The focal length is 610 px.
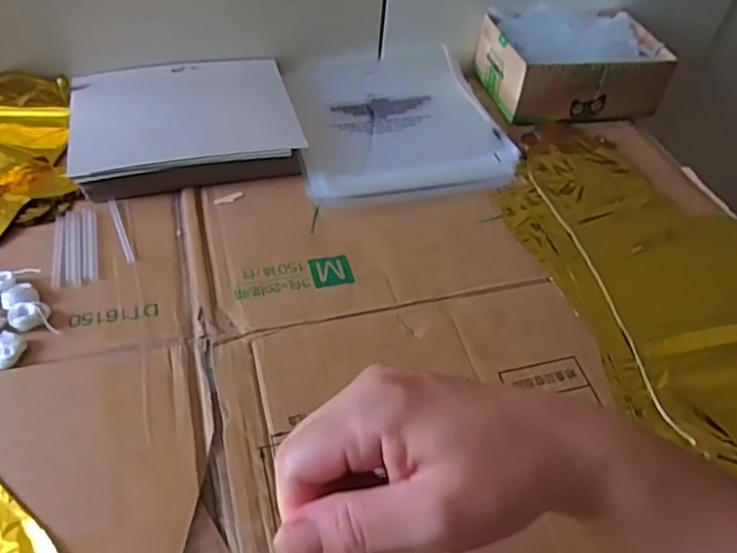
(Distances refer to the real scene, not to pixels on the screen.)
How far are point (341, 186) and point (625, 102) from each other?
0.355 m

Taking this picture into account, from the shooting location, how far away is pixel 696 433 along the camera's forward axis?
1.450 ft

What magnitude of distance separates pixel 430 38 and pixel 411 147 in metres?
0.184

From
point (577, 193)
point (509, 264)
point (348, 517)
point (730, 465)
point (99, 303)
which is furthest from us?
point (577, 193)

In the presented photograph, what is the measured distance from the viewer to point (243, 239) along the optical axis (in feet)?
1.756

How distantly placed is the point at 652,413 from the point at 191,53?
0.634 m

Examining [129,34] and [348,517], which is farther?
[129,34]

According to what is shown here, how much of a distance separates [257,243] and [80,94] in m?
0.260

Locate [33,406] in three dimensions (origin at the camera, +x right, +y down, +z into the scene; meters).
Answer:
(-0.225, 0.087, 0.412)

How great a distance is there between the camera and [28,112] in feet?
2.127

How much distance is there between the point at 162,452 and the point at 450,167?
1.252 ft

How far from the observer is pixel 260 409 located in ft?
1.398

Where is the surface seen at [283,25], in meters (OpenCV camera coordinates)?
(-0.102, -0.302, 0.738)

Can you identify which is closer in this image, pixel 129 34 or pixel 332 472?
pixel 332 472

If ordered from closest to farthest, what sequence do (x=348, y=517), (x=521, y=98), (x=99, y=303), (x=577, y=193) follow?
(x=348, y=517) → (x=99, y=303) → (x=577, y=193) → (x=521, y=98)

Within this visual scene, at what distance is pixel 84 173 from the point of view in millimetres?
544

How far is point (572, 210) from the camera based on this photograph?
0.590m

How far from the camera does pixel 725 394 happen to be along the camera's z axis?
46.8cm

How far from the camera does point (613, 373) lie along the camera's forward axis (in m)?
0.469

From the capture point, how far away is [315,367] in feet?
1.473

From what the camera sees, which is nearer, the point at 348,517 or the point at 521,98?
the point at 348,517

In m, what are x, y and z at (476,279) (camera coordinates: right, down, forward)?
(0.092, 0.003, 0.519)

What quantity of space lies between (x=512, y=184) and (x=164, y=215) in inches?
13.16
